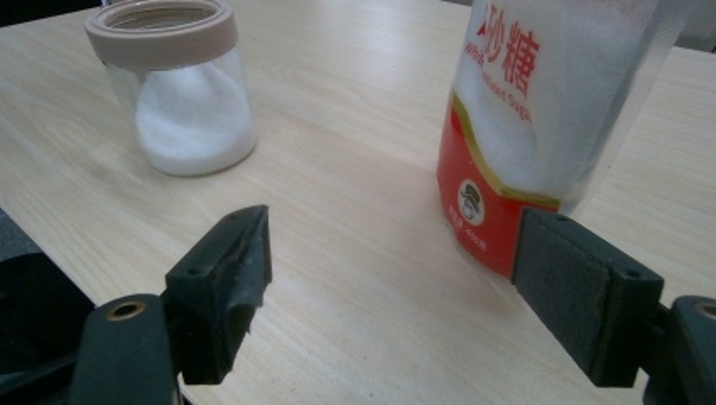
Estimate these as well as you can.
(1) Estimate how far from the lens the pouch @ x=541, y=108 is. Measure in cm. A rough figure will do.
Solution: About 13 centimetres
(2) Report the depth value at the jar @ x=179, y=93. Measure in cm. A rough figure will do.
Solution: About 21 centimetres
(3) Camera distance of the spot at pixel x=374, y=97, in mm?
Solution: About 331 millimetres
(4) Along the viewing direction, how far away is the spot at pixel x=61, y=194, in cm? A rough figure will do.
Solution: About 24 centimetres
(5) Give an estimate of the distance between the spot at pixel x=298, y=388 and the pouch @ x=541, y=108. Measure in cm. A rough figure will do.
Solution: About 14 centimetres
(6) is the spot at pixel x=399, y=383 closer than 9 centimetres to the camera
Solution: No
